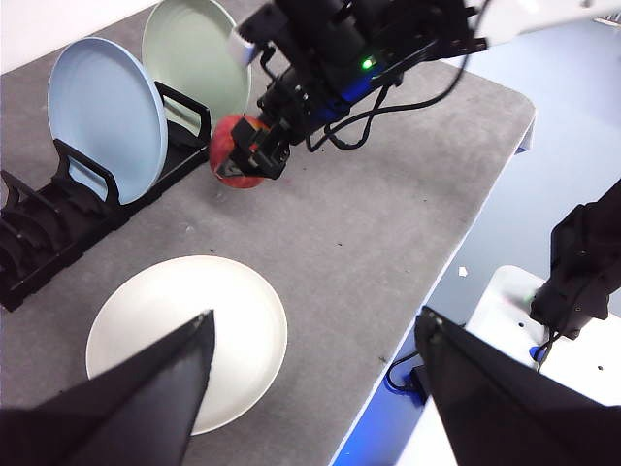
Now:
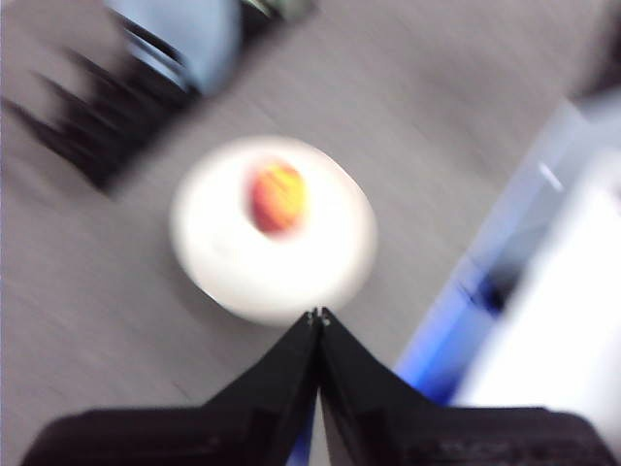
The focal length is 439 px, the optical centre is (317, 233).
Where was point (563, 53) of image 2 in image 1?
[453, 172]
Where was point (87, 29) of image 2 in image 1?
[7, 138]
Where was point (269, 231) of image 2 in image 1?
hidden
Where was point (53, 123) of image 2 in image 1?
out of view
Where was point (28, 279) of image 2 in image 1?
out of view
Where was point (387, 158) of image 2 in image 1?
[304, 265]
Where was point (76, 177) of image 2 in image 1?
out of view
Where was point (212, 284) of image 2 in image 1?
hidden
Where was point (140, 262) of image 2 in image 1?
[41, 382]
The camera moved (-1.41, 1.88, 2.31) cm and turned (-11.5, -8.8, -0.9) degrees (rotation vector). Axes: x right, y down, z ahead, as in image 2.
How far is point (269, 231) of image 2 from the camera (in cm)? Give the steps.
Same point in image 1: hidden, so can't triangulate
Depth by eye: about 46.6 cm
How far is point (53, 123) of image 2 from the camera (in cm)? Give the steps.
Same point in image 1: out of view, so can't triangulate
Depth by eye: about 54.1 cm
